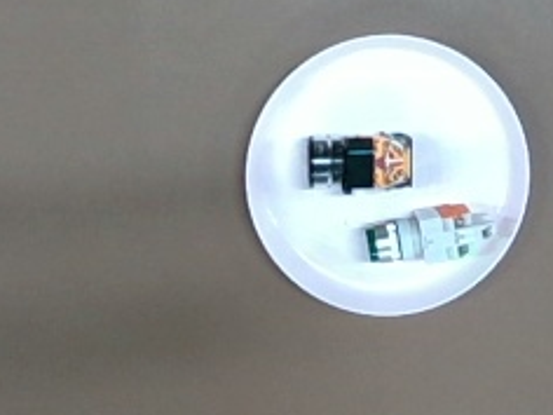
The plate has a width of 7.3 inches.
